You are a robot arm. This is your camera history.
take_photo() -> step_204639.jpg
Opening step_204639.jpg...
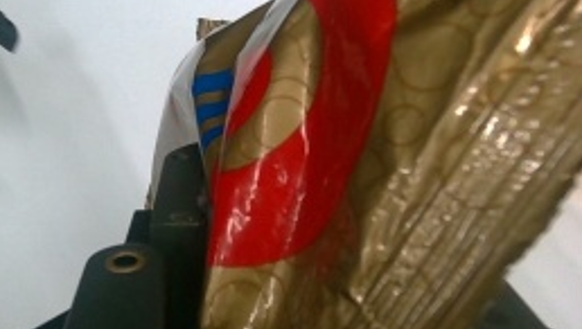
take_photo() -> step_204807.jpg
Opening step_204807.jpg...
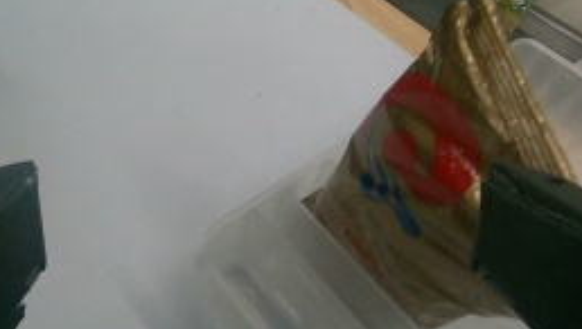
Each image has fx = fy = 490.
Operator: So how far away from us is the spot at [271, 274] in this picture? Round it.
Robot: 11 inches.
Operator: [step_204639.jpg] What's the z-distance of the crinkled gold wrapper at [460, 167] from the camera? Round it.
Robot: 2 inches.
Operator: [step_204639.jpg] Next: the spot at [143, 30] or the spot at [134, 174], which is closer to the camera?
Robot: The spot at [134, 174].
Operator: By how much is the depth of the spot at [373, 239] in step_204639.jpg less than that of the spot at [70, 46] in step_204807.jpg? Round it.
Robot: 12 inches.
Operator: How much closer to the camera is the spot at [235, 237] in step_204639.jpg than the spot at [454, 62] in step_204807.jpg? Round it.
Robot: 3 inches.
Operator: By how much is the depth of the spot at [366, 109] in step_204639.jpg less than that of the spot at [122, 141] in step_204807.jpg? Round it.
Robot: 10 inches.
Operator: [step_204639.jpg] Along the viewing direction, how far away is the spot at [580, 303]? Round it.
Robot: 13 inches.
